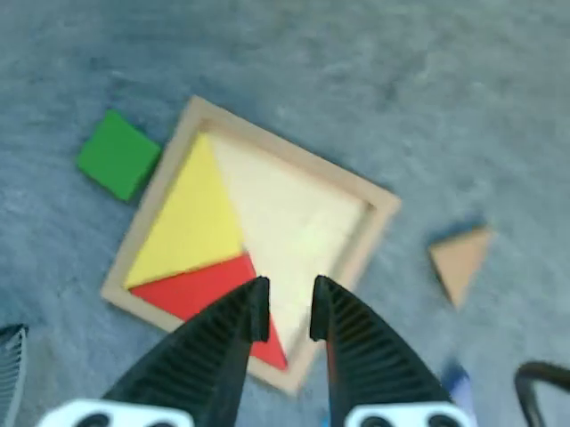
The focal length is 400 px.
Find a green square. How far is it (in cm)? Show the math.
Location: (118, 156)
Edge pixels: (92, 136), (146, 176)
Size in pixels = sqrt((146 - 92)^2 + (176 - 136)^2) = 67 px
True size ≈ 3.6 cm
Depth = focal length * true size / size in pixels = 400 * 3.6 / 67 = 21.5 cm
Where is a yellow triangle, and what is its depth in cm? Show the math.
Location: (194, 233)
Edge pixels: (162, 210), (241, 250)
Size in pixels = sqrt((241 - 162)^2 + (250 - 210)^2) = 89 px
True size ≈ 4.8 cm
Depth = focal length * true size / size in pixels = 400 * 4.8 / 89 = 21.6 cm
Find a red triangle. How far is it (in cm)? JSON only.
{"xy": [183, 294], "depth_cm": 21.6}
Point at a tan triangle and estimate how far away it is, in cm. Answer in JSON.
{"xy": [458, 257], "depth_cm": 20.6}
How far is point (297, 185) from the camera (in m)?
0.22
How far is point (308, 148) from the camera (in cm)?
21.7
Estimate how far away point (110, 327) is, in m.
0.23
